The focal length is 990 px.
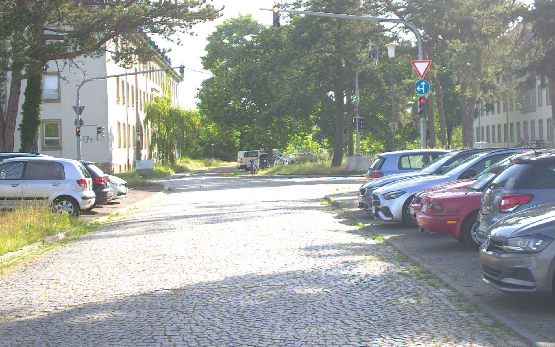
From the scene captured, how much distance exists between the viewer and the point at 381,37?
202 feet

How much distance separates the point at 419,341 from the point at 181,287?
386cm

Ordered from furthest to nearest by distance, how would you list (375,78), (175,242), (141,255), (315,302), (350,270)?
(375,78)
(175,242)
(141,255)
(350,270)
(315,302)

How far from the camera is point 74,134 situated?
72.4 metres

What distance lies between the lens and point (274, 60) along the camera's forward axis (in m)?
79.2

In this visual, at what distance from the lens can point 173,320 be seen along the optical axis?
881 cm

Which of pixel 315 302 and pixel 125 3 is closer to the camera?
pixel 315 302

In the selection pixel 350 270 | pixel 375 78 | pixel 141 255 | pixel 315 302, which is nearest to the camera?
pixel 315 302

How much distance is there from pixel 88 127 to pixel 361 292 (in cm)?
5415

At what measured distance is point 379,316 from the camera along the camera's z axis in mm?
9125

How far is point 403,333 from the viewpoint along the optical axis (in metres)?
8.30

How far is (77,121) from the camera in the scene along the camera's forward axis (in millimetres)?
72414

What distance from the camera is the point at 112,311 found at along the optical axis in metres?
9.47

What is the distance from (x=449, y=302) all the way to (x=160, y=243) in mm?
7352

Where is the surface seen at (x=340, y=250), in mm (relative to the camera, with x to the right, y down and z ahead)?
(985, 1223, 15097)

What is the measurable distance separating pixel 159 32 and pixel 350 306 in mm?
32919

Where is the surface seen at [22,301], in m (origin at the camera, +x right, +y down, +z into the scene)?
(-2.71, 1.40, 10.59)

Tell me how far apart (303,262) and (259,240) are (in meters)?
3.56

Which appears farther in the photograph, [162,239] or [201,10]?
[201,10]

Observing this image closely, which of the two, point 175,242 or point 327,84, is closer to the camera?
point 175,242

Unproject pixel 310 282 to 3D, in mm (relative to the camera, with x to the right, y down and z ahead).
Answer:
(415, 1319, 11730)

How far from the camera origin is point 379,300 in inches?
400

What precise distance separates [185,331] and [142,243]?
854 cm
